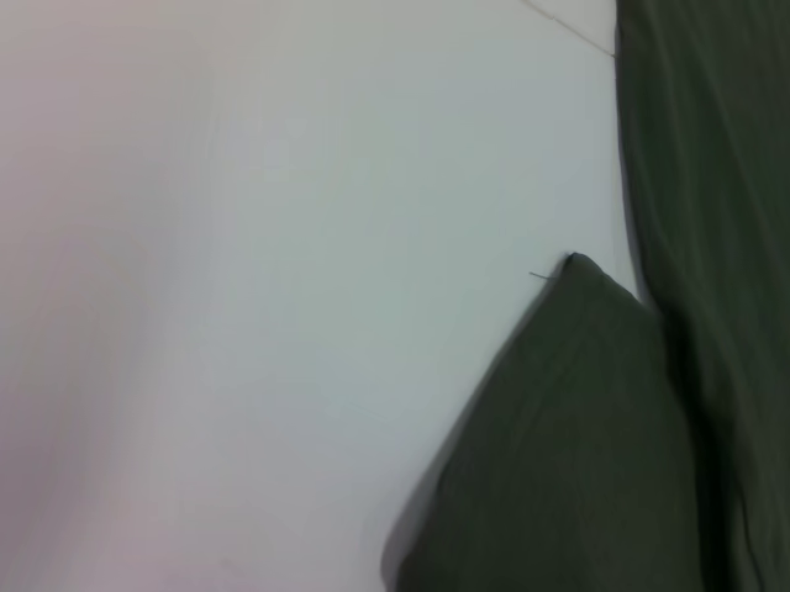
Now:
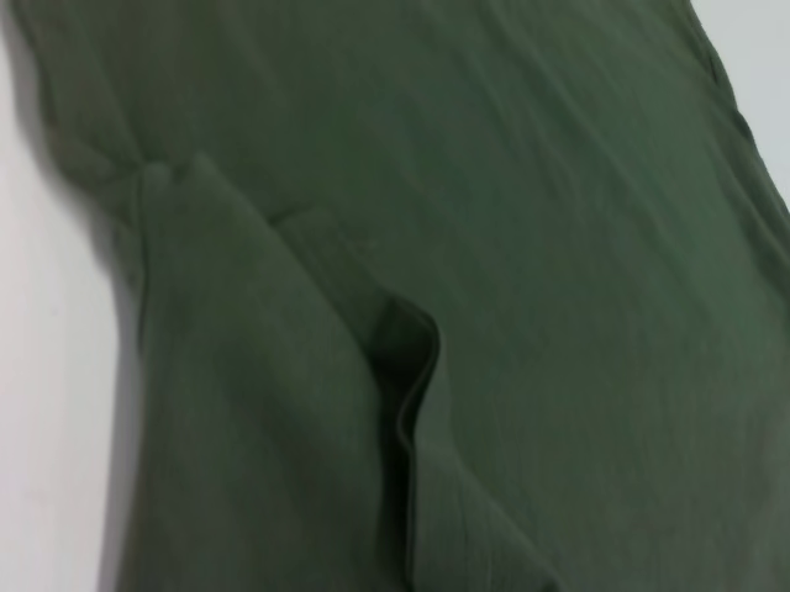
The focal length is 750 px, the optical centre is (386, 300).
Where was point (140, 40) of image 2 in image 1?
[713, 240]
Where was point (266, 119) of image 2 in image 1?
[785, 311]
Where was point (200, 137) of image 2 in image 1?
[749, 320]
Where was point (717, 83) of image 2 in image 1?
out of view
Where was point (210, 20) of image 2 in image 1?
[750, 228]
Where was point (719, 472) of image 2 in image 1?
out of view
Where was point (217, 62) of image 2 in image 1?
[755, 261]
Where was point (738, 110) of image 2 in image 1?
out of view
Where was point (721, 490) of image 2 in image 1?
out of view
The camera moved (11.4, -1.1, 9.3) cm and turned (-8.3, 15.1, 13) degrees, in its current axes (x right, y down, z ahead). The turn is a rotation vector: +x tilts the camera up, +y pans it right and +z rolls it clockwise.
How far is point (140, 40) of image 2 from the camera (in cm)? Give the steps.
In image 1: (713, 240)
Lens distortion: small
Without the rotation = (713, 240) rotated by (8.3, -15.1, -13) degrees = (472, 89)
Disparity in x = 472 − 140 = 332 px
Pixels from centre = 472 − 386 = 86 px
Depth = (focal length × move right − pixels from centre × move ahead) ÷ disparity = (750 × 11.4 − 86 × 9.3) ÷ 332 = (8550 − 799.8) ÷ 332 = 7750.2 ÷ 332 = 23.3 cm
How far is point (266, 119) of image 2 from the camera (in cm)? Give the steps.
In image 1: (785, 311)
Lens distortion: small
Without the rotation = (785, 311) rotated by (8.3, -15.1, -13) degrees = (545, 144)
Disparity in x = 545 − 266 = 279 px
Pixels from centre = 545 − 386 = 159 px
Depth = (focal length × move right − pixels from centre × move ahead) ÷ disparity = (750 × 11.4 − 159 × 9.3) ÷ 279 = (8550 − 1478.7) ÷ 279 = 7071.3 ÷ 279 = 25.3 cm
